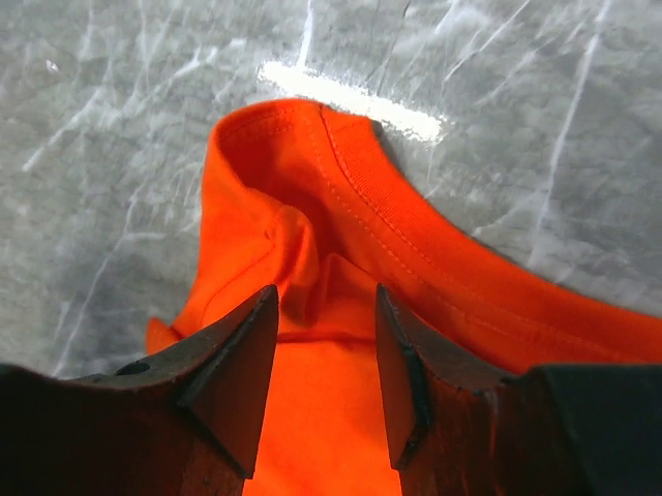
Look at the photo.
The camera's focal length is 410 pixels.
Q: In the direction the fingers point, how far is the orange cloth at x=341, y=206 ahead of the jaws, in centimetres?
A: 3.7 cm
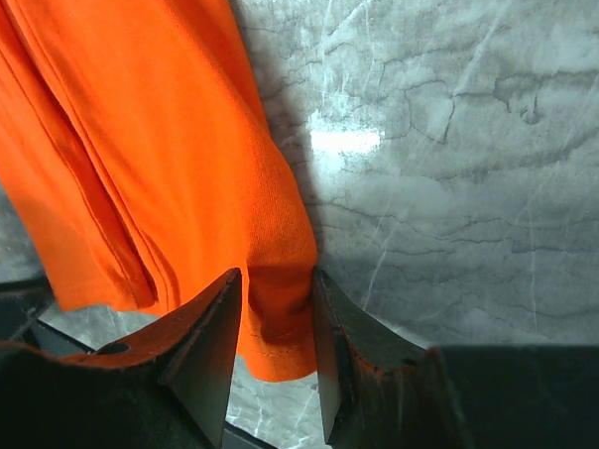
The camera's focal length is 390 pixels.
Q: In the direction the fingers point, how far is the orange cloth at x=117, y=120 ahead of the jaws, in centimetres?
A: 5.9 cm
